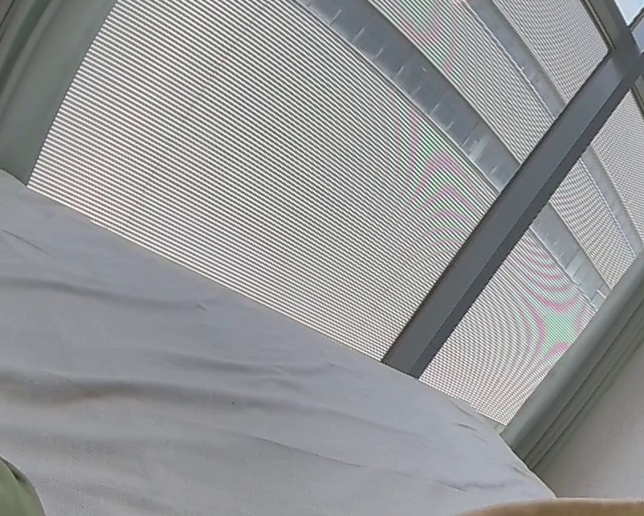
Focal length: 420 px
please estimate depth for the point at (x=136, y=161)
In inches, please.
44 in
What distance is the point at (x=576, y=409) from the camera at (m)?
1.72 m
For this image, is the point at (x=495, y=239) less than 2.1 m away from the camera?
Yes
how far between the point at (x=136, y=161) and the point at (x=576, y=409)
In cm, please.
209 cm
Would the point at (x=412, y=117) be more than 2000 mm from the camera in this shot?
No
